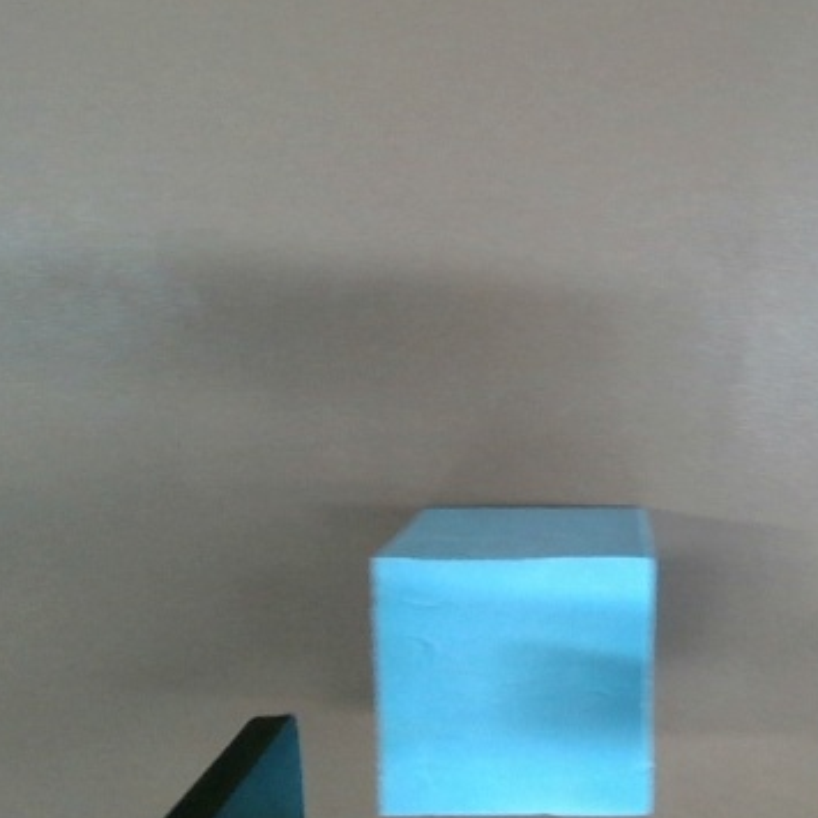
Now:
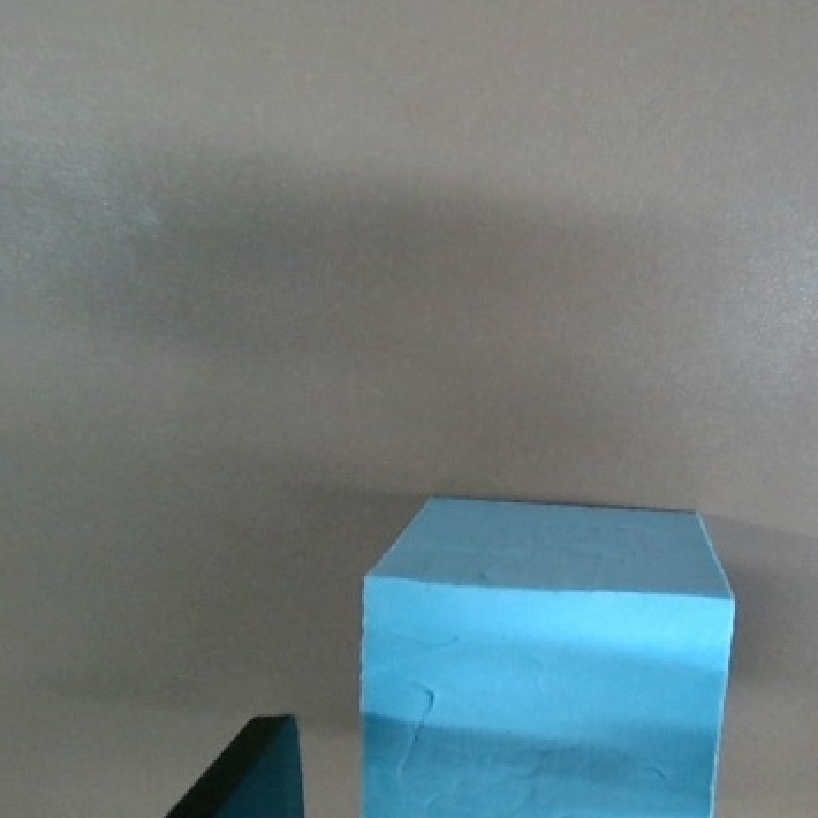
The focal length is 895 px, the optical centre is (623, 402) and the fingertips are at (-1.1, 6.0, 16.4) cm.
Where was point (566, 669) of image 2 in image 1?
[529, 619]
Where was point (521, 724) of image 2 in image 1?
[498, 664]
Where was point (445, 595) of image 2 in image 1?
[435, 568]
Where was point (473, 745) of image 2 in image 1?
[462, 683]
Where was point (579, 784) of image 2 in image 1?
[544, 708]
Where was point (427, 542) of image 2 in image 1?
[421, 536]
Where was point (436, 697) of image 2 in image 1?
[432, 647]
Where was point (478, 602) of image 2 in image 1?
[460, 572]
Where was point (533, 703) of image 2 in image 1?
[505, 647]
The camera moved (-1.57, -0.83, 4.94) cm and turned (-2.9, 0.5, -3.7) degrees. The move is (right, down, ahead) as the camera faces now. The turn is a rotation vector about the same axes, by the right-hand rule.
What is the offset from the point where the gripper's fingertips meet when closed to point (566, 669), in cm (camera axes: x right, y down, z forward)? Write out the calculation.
Same point in image 1: (529, 619)
Lens distortion: small
Corrected for the turn = (529, 619) rotated by (2.9, -0.5, 3.7) degrees = (510, 565)
Disparity in y = 565 - 669 = -104 px
Pixels from centre = 565 - 402 = 163 px
Depth = (focal length * move down - pixels from centre * move ahead) / disparity = (895 * (-0.83) - 163 * 4.94) / (-104) = (-742.85 - 805.22) / (-104) = -1548.07 / (-104) = 14.9 cm
Right of the camera = (x - centre x) * depth / focal length = (566 - 623) * 14.9 / 895 = -0.9 cm
Down from the camera = (y - centre y) * depth / focal length = (669 - 402) * 14.9 / 895 = 4.4 cm
From the fingertips = (right, down, depth) - fingertips = (-0.9, 4.4, 14.9) - (-1.1, 6.0, 16.4) = (0.2, -1.6, -1.5) cm
Between the fingers? maybe
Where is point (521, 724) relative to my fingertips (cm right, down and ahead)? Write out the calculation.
Same point in image 1: (498, 664)
Lens distortion: small
Corrected for the turn = (498, 664) rotated by (2.9, -0.5, 3.7) degrees = (477, 607)
Disparity in y = 607 - 724 = -117 px
Pixels from centre = 607 - 402 = 205 px
Depth = (focal length * move down - pixels from centre * move ahead) / disparity = (895 * (-0.83) - 205 * 4.94) / (-117) = (-742.85 - 1012.7) / (-117) = -1755.55 / (-117) = 15.0 cm
Right of the camera = (x - centre x) * depth / focal length = (521 - 623) * 15.0 / 895 = -1.7 cm
Down from the camera = (y - centre y) * depth / focal length = (724 - 402) * 15.0 / 895 = 5.4 cm
From the fingertips = (right, down, depth) - fingertips = (-1.7, 5.4, 15.0) - (-1.1, 6.0, 16.4) = (-0.6, -0.6, -1.4) cm
Between the fingers? yes
